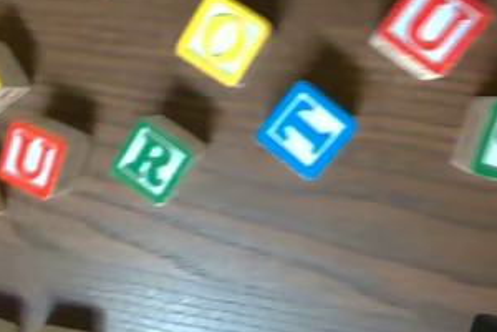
- What's the grasp width for the yellow-faced cube at [229, 32]? In m, please.
- 0.031 m
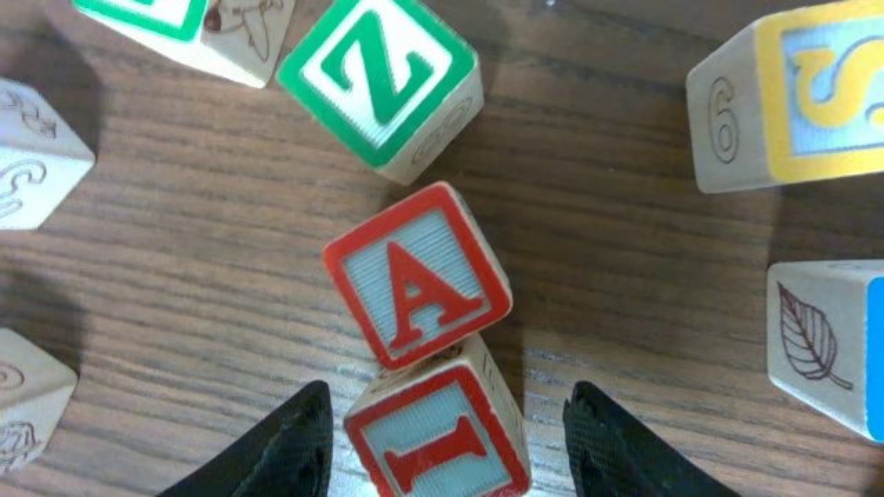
- What's the grasp width for the red-framed cube at [416, 271]? In m, please.
- 0.030 m
